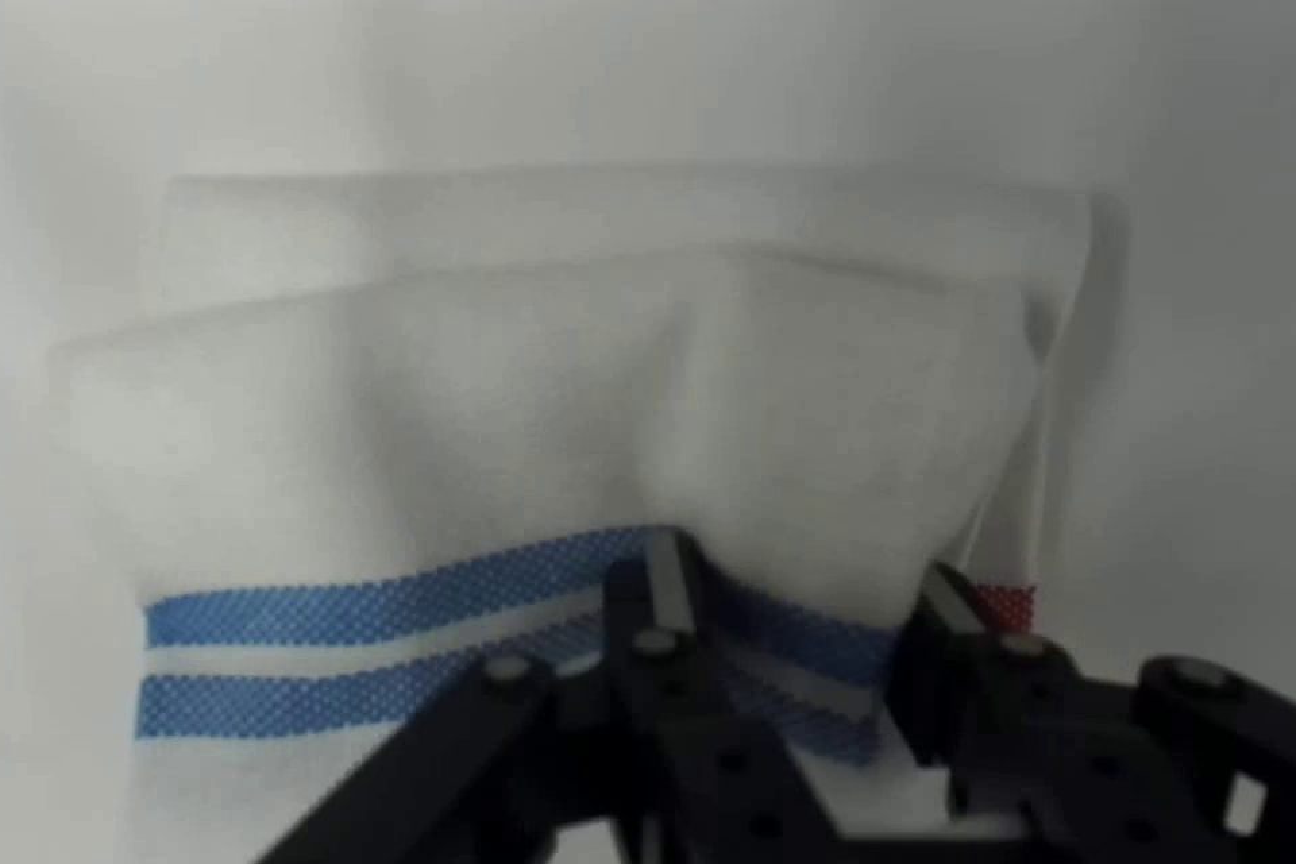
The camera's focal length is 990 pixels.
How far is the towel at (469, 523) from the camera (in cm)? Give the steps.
Physical size ≈ 16.6 cm
Opposite edges: (131, 574), (1036, 440)
Size in the image = sqrt((1036 - 131)^2 + (574 - 440)^2) = 915 px
Depth = focal length * physical size / size in the image = 990 * 16.6 / 915 = 18.0 cm
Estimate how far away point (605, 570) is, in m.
0.170
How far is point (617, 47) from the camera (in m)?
0.158
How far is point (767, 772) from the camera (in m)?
0.096
